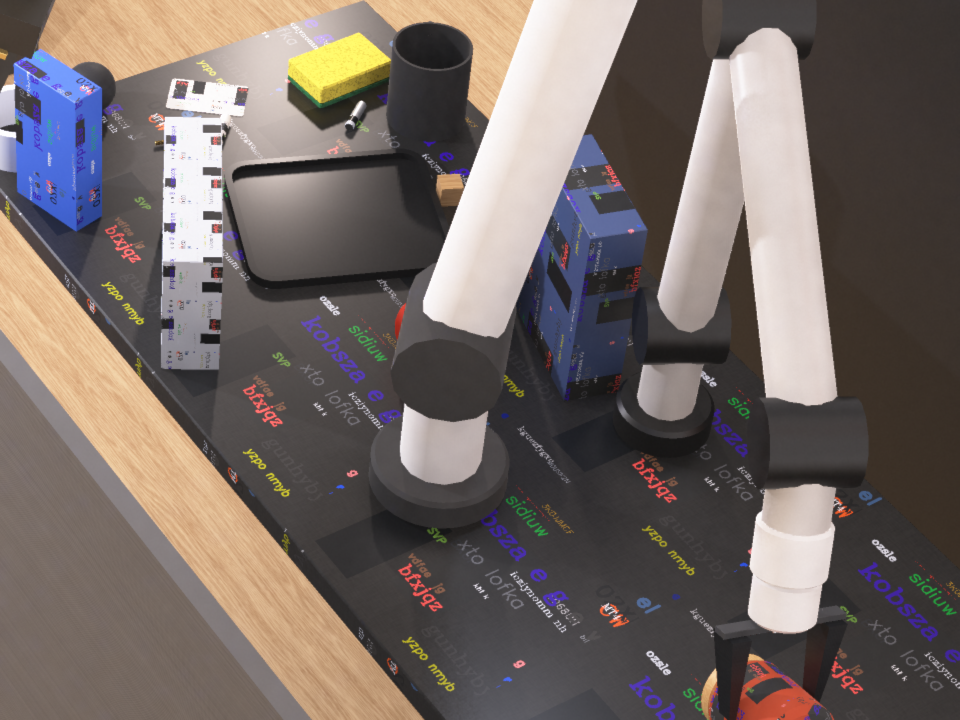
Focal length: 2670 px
<question>Going by depth from the camera, is the box seen at (585, 279) the nearer one relative to the card seen at (207, 97)? Yes or no?</question>
<answer>yes</answer>
<question>Going by depth from the camera, is the block seen at (449, 189) the nearer one relative to the surface at (721, 676)? Yes or no?</question>
<answer>no</answer>
<question>Going by depth from the camera, is the surface at (746, 349) the nearer one relative to the surface at (299, 263)? Yes or no?</question>
<answer>no</answer>
